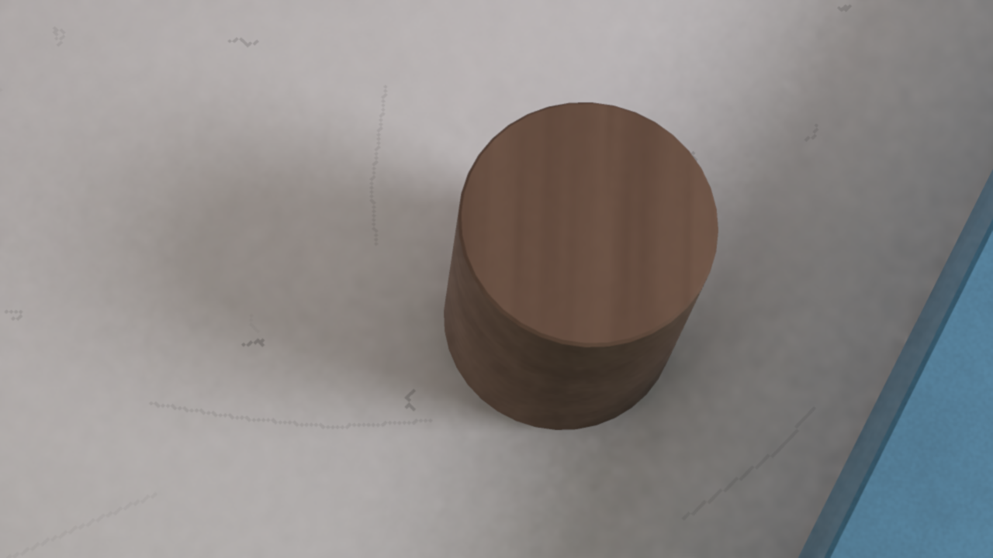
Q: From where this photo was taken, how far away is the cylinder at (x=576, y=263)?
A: ~36.8 cm
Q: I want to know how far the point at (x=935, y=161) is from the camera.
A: ~43.5 cm
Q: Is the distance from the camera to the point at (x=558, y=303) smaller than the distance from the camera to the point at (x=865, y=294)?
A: yes
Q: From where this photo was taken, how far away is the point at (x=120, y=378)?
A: ~41.0 cm
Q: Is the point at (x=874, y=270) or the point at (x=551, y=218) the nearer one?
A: the point at (x=551, y=218)
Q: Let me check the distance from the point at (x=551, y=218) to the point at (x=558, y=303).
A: ~1.5 cm
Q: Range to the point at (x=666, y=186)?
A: ~37.4 cm
